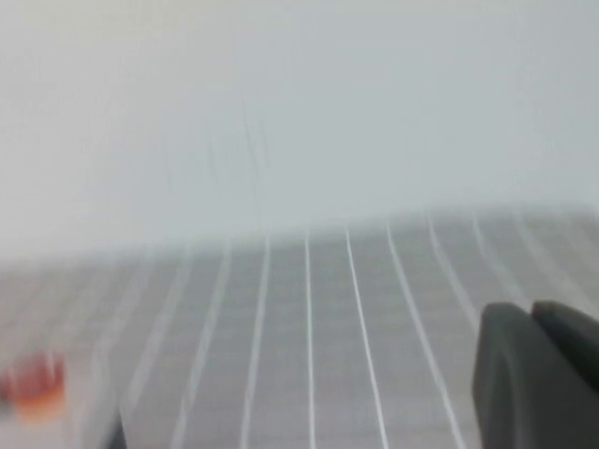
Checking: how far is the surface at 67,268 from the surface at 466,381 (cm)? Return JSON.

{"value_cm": 51.2}

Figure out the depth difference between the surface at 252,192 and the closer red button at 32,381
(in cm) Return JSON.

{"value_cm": 39.4}

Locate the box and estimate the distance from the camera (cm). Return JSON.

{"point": [12, 436], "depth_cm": 37.0}

